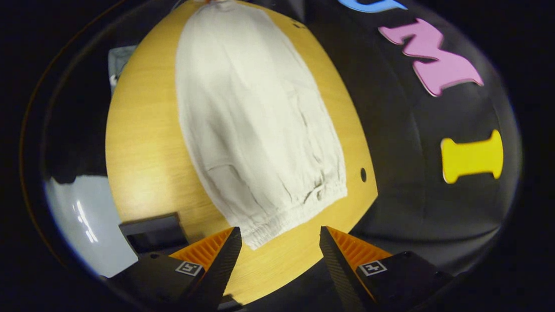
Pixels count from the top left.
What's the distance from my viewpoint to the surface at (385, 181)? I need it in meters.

Approximately 0.536m.

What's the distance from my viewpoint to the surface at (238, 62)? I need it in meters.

Approximately 0.240m.

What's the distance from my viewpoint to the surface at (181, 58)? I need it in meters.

Approximately 0.172m.

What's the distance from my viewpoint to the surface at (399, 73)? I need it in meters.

Approximately 0.380m.

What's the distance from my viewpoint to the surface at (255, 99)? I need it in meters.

Approximately 0.249m.

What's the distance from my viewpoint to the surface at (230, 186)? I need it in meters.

Approximately 0.194m.

